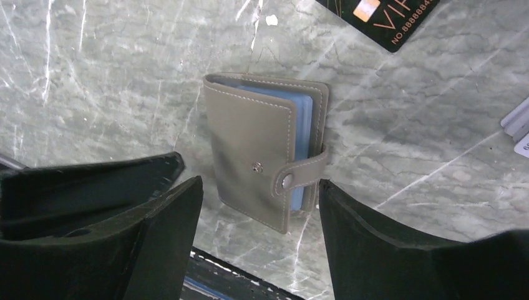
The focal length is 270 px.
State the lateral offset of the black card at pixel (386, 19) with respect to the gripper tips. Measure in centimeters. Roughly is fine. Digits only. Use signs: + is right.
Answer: 6
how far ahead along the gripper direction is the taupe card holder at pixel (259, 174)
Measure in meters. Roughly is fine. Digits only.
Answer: 0.02
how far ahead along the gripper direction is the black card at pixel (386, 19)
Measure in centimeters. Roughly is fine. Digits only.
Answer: 6
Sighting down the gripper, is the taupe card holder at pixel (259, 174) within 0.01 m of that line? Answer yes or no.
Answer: no
